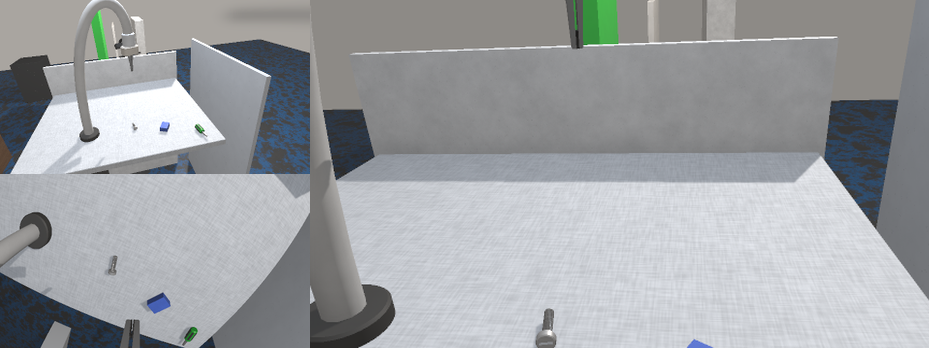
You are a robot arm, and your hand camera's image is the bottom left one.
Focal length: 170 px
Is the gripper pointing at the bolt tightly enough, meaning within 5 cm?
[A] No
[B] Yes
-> [A] No
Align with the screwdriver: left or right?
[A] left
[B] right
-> [B] right
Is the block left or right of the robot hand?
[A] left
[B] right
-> [B] right
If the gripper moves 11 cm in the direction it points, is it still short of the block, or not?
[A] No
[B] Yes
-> [B] Yes
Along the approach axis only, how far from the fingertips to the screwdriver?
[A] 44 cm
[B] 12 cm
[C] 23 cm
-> [C] 23 cm
